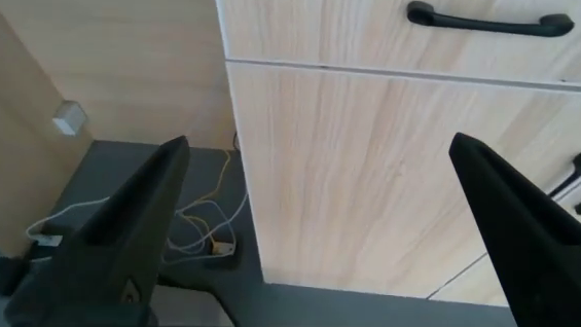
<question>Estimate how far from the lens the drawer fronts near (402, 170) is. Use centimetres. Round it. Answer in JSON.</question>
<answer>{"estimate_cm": 50}</answer>
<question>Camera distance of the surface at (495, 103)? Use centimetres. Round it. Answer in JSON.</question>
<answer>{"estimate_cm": 36}</answer>
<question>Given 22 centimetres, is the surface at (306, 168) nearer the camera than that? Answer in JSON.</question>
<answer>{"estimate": false}</answer>
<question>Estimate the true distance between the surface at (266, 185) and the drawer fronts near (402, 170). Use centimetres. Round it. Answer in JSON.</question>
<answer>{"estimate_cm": 22}</answer>
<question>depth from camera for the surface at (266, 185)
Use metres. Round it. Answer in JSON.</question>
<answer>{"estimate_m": 0.57}</answer>
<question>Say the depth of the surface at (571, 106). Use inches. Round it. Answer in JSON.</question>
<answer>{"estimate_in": 14}</answer>
